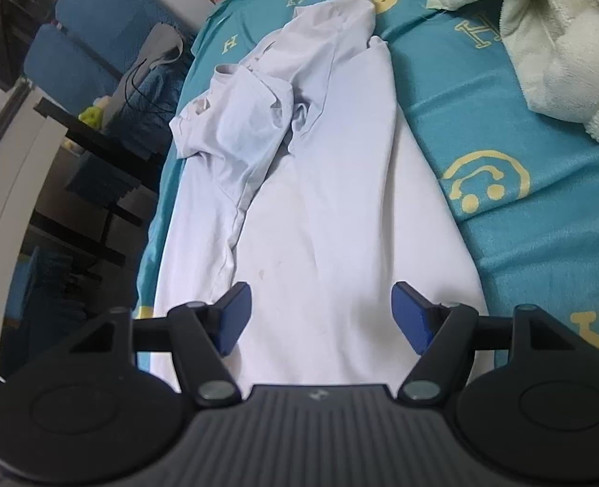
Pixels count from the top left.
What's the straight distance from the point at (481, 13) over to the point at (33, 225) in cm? It comes to 176.2 centimetres.
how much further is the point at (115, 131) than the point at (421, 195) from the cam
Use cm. It's 85.2 centimetres deeper.
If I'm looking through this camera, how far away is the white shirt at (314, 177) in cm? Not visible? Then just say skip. I'd say 30.2 centimetres.
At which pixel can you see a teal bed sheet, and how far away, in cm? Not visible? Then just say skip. (550, 243), 17.5 centimetres
